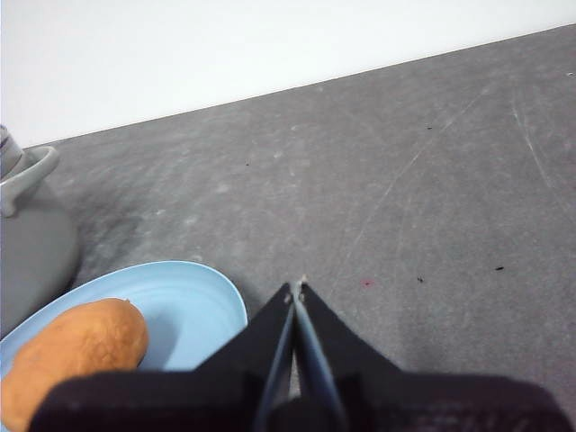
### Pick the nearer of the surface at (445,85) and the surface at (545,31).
The surface at (445,85)

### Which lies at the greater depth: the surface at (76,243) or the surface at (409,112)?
The surface at (409,112)

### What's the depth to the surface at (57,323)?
24.4 cm

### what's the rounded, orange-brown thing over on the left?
it looks like a potato or sweet potato, maybe a toy one.

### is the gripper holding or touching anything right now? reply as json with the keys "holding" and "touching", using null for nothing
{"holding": null, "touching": null}

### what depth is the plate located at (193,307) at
30.9 cm

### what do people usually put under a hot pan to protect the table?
a trivet or heatproof mat

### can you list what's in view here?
a light blue plate, an orange-brown potato-like item, part of a grey pot-like object, a dark grey tabletop and the gripper

